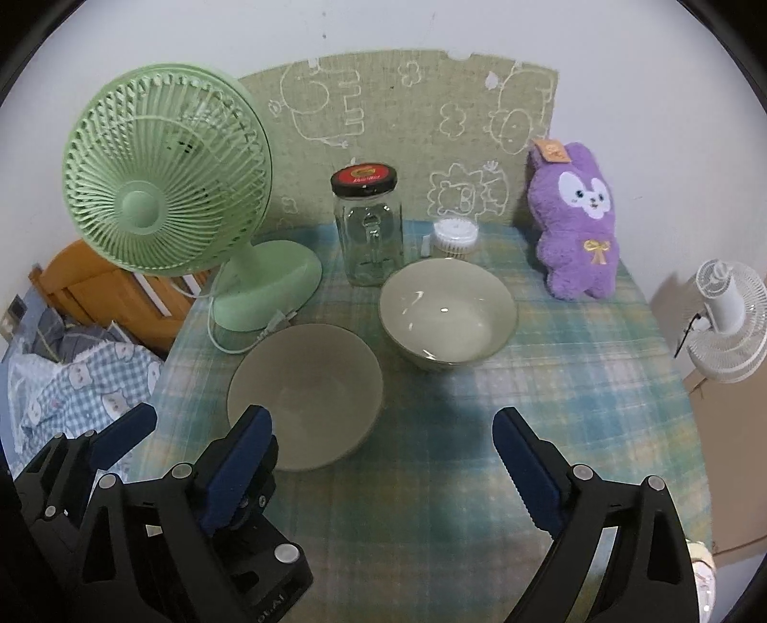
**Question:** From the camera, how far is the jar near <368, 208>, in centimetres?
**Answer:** The depth is 28.5 centimetres.

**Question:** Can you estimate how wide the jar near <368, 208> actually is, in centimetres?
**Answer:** The jar near <368, 208>: about 7.0 centimetres.

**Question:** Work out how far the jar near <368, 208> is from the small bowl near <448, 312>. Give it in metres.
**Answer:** The distance is about 0.135 metres.

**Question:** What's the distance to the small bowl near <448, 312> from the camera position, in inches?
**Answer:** Its depth is about 11.6 inches.

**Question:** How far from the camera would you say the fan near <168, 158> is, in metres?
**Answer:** I'd estimate 0.139 metres.

